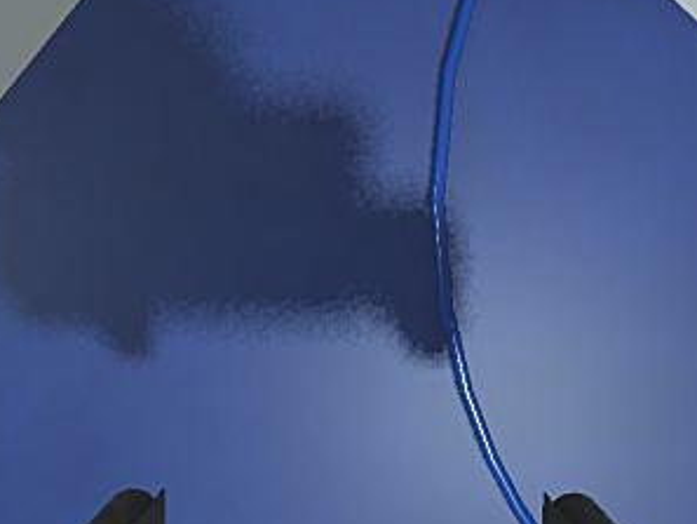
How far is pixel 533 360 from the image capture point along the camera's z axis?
10.10 inches

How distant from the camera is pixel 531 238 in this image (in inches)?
9.97

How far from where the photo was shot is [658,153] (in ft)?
0.821

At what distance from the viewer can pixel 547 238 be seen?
9.97 inches

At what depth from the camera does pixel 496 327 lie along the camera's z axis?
256mm

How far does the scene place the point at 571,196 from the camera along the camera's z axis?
0.252 m
